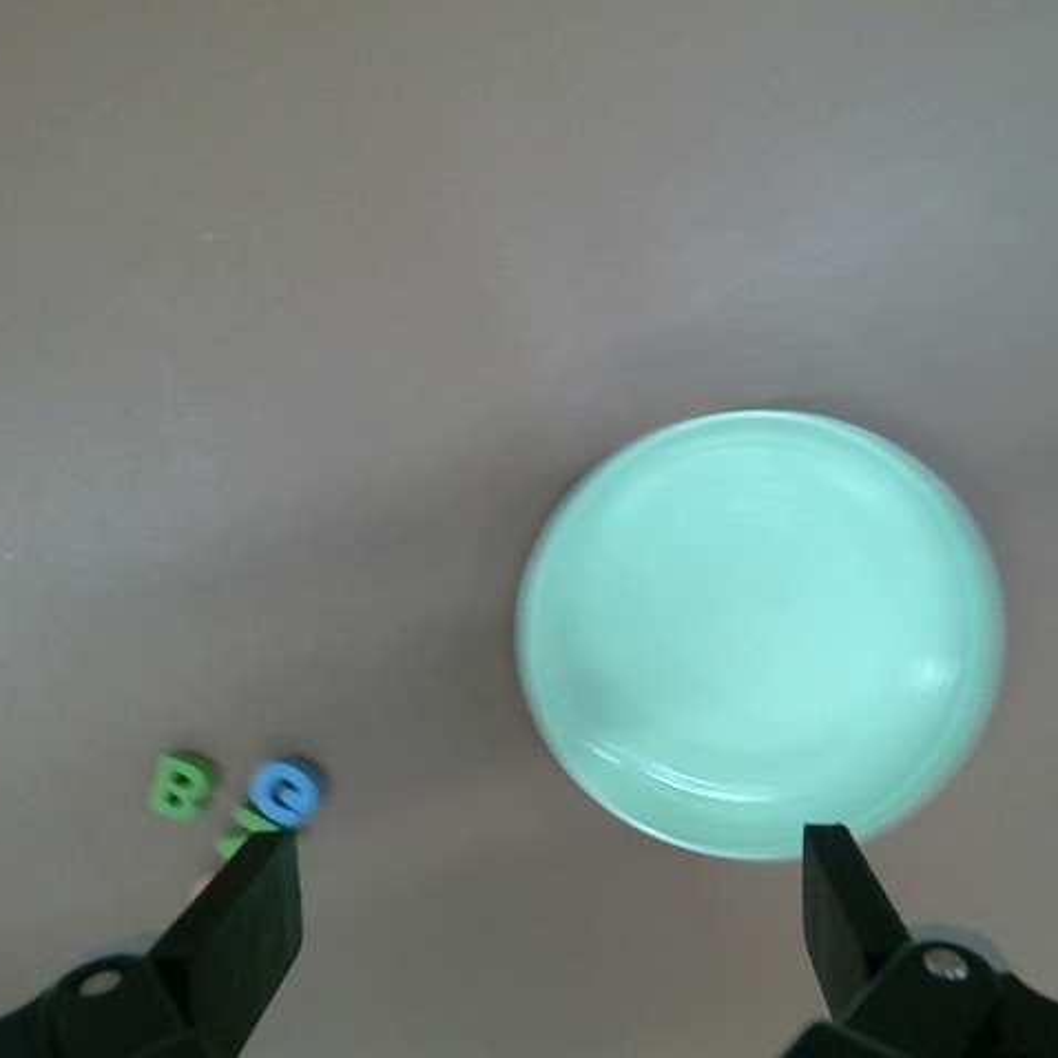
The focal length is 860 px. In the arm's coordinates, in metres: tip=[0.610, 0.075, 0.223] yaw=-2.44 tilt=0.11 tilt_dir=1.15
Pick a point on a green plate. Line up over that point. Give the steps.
Green plate: at (762, 631)
Spot straight below the gripper: (627, 583)
Gap right in the picture ≈ 0.060 m
Gap up in the picture ≈ -0.022 m
Picture right, in the arm's axes = (cos(yaw), sin(yaw)) = (cos(-2.44), sin(-2.44)) = (-0.764, -0.645)
Picture up, in the arm's axes = (-sin(yaw), cos(yaw)) = (0.645, -0.764)
Move = gap right * picture right + gap up * picture up = 0.060 * (-0.764, -0.645) + (-0.022) * (0.645, -0.764) = (-0.060, -0.022) m
Target = tip + move = (0.610, 0.075) + (-0.060, -0.022) = (0.550, 0.053) m
Distance to move = sqrt((-0.060)^2 + (-0.022)^2) = 0.064 m
Already lined up (within 0.02 m)? 0.064 >= 0.02, so no
